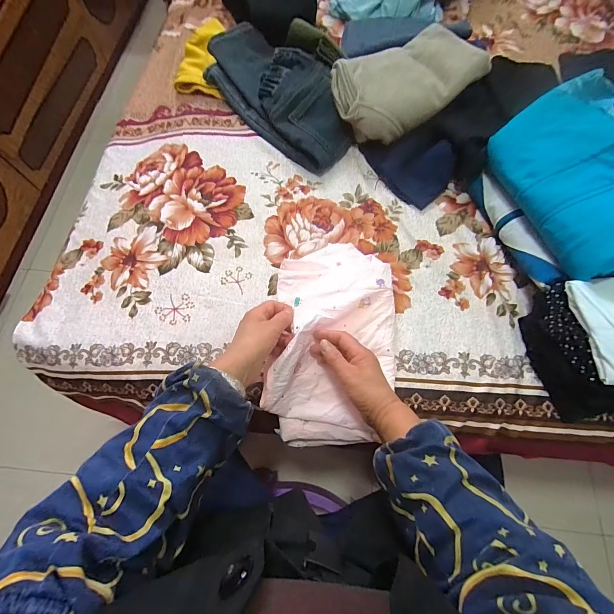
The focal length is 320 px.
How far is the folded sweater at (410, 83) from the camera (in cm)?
63.0
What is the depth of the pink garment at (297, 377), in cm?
46.8
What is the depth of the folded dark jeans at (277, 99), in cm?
66.3
